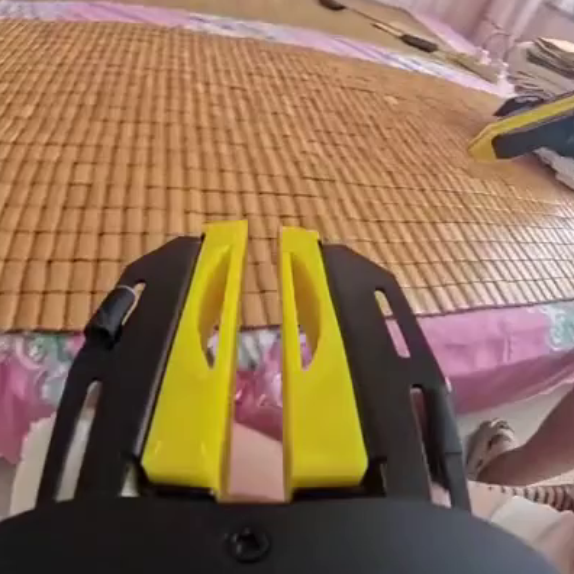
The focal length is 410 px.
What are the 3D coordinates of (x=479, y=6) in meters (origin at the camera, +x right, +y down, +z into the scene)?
(1.393, -1.896, 2.235)

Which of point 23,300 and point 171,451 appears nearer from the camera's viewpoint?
point 171,451

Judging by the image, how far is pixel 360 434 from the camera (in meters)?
0.072

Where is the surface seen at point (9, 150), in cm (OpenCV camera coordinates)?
(-44.6, -20.6, 53.5)

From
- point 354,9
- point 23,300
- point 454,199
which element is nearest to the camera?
point 23,300

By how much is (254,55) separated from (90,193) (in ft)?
2.374

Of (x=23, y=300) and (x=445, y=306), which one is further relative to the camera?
(x=445, y=306)

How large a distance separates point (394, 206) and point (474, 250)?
0.167m

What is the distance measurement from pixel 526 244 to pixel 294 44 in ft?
3.020

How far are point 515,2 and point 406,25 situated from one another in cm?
101.4

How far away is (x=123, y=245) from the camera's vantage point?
490 mm

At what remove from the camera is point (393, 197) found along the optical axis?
732 mm

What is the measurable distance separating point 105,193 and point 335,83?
2.452 feet

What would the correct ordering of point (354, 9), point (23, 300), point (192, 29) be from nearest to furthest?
point (23, 300) < point (192, 29) < point (354, 9)

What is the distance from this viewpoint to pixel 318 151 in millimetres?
776

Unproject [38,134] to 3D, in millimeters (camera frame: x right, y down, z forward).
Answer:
(-421, -247, 575)

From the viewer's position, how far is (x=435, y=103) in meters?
1.125

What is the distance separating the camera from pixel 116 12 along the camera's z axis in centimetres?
101.9

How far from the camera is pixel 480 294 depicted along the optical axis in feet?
2.051

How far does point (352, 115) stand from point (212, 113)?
35.8cm

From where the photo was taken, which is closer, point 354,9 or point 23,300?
point 23,300

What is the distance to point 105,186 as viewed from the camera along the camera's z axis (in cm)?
54.5

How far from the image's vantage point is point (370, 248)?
62.2 centimetres
